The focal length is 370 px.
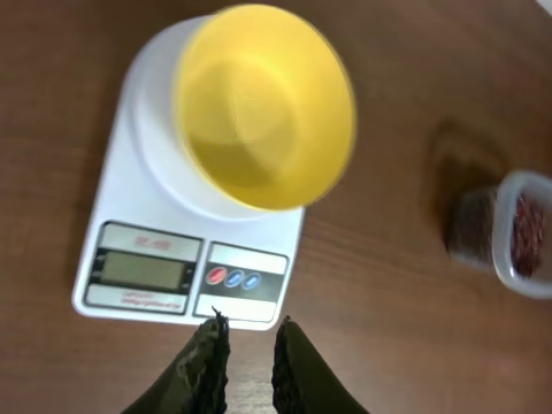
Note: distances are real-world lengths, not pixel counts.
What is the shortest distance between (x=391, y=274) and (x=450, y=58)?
0.264 metres

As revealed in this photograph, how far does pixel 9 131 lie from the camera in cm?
22.0

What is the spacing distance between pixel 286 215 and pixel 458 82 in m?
0.303

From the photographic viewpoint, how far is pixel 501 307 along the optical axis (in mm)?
497

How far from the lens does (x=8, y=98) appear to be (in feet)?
0.720

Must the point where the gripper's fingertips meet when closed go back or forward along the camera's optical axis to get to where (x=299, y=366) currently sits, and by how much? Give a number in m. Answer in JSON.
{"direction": "back", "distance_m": 0.021}

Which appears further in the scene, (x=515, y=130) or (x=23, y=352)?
(x=515, y=130)

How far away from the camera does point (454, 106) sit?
448 millimetres

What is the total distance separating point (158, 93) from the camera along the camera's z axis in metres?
0.231

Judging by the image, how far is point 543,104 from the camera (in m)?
0.557

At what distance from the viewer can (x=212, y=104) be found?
24.5cm

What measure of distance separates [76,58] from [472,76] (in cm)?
44.0

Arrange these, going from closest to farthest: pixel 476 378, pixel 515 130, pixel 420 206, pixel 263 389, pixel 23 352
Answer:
pixel 23 352 < pixel 263 389 < pixel 420 206 < pixel 476 378 < pixel 515 130

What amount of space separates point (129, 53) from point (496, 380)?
0.560 m

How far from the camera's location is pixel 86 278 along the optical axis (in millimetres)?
226

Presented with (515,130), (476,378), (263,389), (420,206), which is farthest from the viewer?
(515,130)

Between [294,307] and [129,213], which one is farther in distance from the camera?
[294,307]

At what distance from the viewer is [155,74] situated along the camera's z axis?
23.2 centimetres

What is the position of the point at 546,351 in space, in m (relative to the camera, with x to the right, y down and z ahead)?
(0.394, 0.211, 0.558)

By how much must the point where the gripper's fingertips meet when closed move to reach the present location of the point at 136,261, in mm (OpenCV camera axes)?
(-86, 2, 145)

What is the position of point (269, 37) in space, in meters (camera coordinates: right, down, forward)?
(-0.004, -0.107, 0.234)

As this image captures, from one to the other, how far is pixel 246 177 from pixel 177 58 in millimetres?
89

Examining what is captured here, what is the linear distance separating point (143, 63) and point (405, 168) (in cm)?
28.3

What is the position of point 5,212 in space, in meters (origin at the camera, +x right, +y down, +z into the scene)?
(-0.166, 0.003, 0.218)

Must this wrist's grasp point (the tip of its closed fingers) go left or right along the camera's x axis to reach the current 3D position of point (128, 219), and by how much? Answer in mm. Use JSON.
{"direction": "left", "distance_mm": 89}

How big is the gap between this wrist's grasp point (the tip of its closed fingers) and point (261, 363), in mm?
237

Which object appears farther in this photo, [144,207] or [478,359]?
[478,359]
